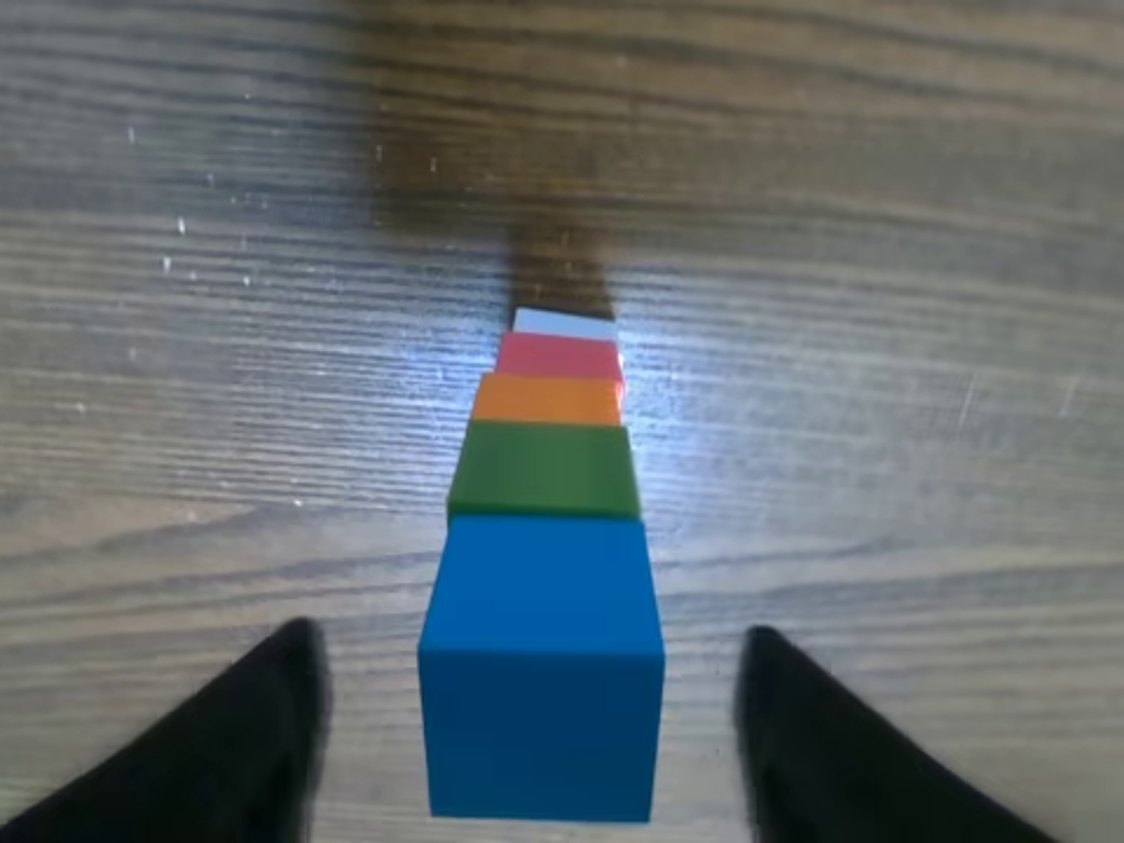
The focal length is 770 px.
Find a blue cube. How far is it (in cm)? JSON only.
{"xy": [539, 652], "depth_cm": 7.7}
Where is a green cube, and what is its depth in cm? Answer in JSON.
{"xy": [539, 469], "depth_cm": 11.0}
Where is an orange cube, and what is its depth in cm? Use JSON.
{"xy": [528, 399], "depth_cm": 13.2}
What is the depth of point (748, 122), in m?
0.18
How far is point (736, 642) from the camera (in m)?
0.24
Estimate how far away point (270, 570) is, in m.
0.23
